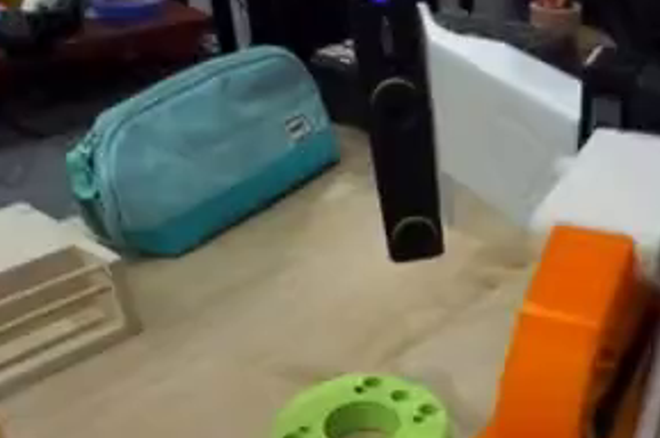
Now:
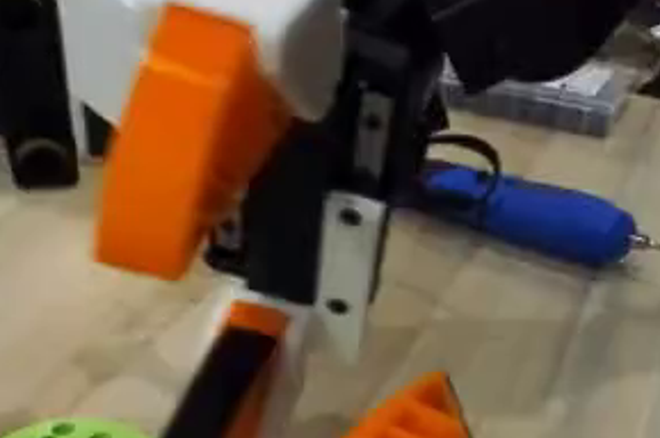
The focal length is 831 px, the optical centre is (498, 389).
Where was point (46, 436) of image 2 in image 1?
[358, 386]
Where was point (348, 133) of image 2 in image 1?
out of view
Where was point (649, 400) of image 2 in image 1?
out of view
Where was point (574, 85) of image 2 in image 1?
out of view
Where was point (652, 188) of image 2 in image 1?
out of view
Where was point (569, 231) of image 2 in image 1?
out of view
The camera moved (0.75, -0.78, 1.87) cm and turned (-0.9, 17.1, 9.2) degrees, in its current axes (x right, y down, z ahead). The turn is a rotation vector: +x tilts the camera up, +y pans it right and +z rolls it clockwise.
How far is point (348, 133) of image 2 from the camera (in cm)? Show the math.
Same point in image 1: out of view, so can't triangulate
Estimated depth ≈ 27.4 cm
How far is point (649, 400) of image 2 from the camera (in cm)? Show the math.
Same point in image 1: out of view, so can't triangulate
Estimated depth ≈ 47.2 cm
